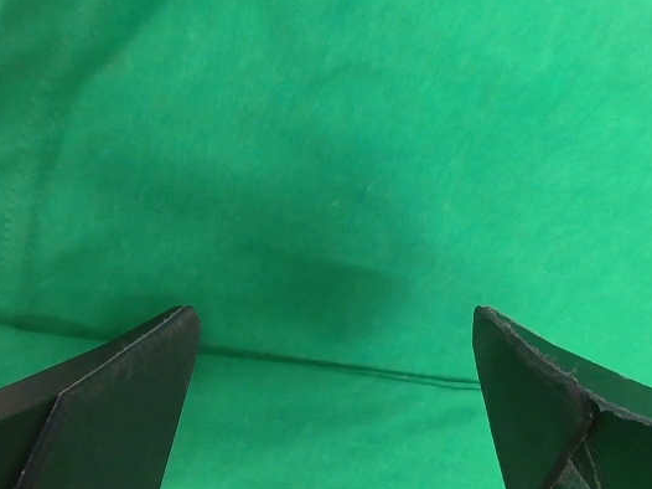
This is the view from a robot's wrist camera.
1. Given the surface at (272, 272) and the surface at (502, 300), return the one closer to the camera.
The surface at (272, 272)
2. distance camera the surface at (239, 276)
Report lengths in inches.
6.2 inches
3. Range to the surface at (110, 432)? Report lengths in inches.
3.9 inches
